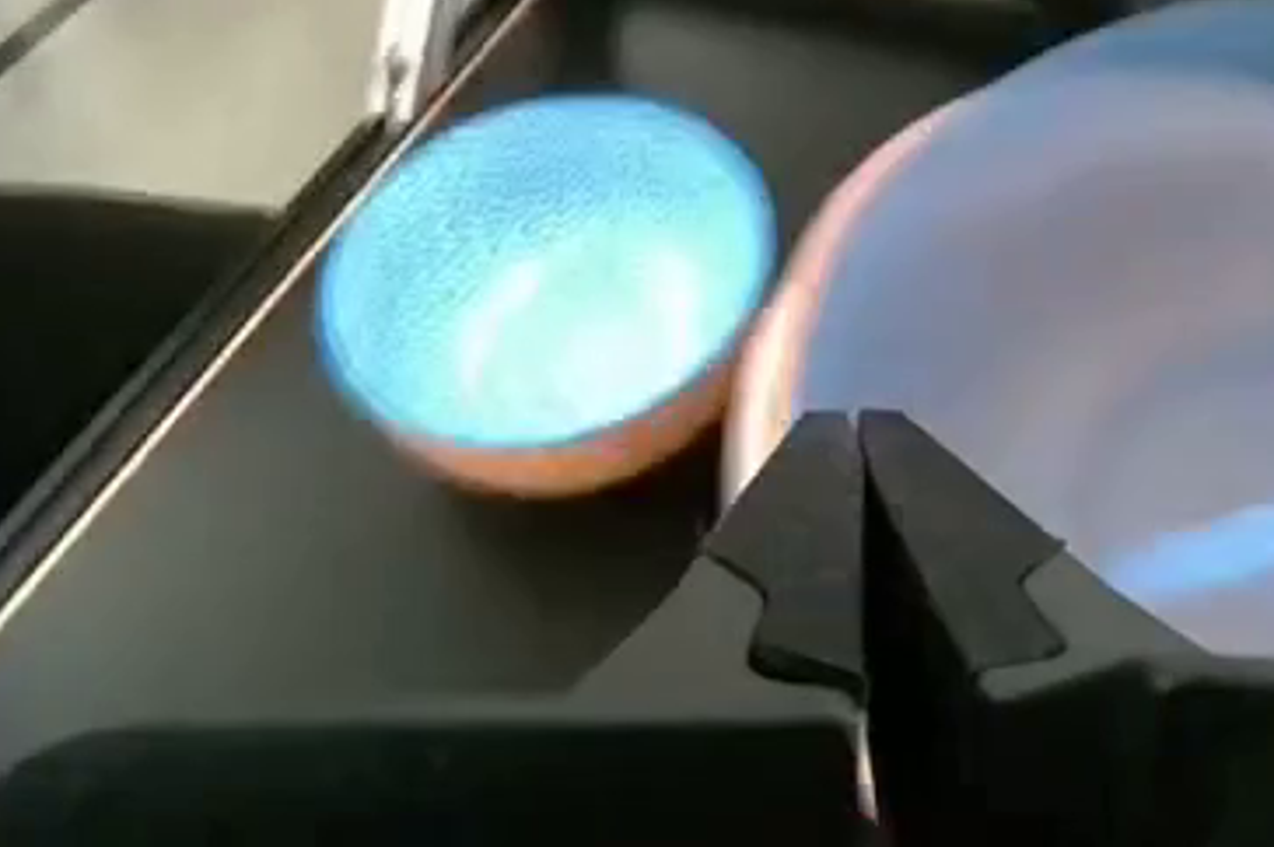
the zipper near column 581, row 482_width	No zipper in view.
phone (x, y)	Phone not visible.
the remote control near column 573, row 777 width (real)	Can't see any remote control.
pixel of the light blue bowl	column 551, row 302
